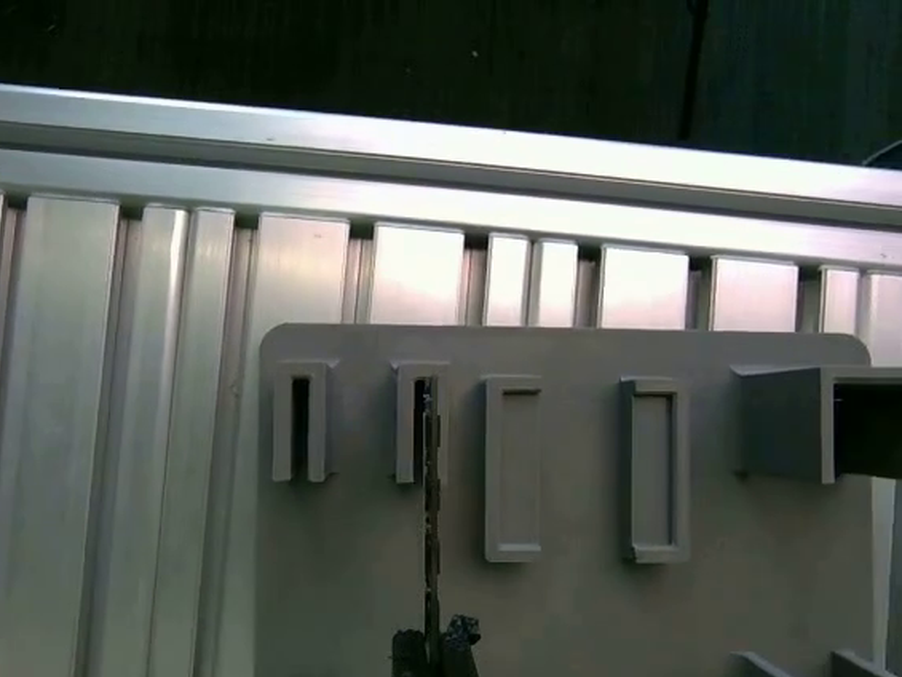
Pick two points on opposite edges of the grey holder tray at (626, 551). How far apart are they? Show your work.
Physical size ≈ 20.6 cm
Edges: (257, 538), (870, 550)
Size in pixels = sqrt((870 - 257)^2 + (550 - 538)^2) = 613 px
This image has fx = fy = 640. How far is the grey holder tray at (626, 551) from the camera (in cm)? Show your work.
Distance = focal length * physical size / size in pixels = 640 * 20.6 / 613 = 21.5 cm
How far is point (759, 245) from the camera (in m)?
0.221
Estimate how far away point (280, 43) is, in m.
1.036
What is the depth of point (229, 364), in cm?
21.3
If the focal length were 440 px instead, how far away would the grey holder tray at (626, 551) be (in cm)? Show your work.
Distance = focal length * physical size / size in pixels = 440 * 20.6 / 613 = 14.8 cm
